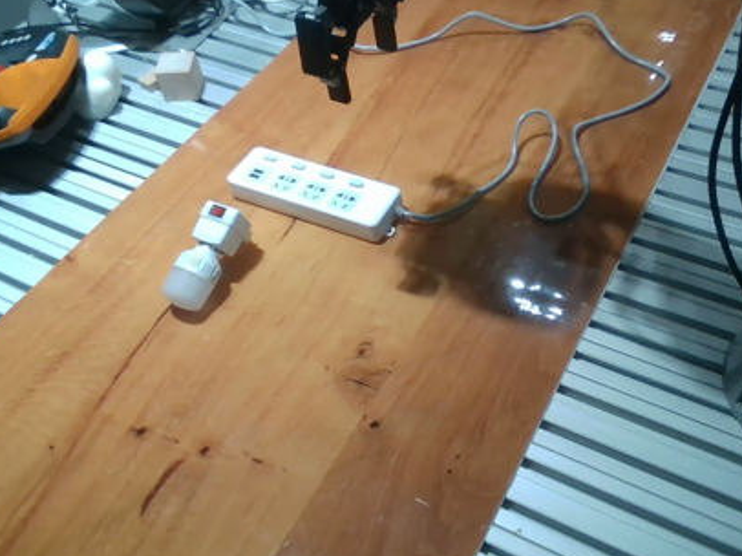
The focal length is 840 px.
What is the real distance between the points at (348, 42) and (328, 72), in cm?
3.4
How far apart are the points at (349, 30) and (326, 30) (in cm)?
3.3
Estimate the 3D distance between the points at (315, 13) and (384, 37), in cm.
13.0
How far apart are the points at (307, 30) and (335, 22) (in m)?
0.042
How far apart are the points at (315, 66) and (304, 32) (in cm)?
3.5
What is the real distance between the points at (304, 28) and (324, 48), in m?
0.024
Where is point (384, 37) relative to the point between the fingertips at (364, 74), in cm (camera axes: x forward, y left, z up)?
1.3, -1.9, 4.0
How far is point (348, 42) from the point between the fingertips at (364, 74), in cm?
7.8
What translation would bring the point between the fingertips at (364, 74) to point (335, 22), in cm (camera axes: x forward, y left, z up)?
-7.4, 1.7, 3.1
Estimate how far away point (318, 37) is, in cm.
72.9
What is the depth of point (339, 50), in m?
0.765
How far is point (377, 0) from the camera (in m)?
0.781
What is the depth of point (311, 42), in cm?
73.8
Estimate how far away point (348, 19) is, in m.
0.759
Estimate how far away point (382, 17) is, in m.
0.835
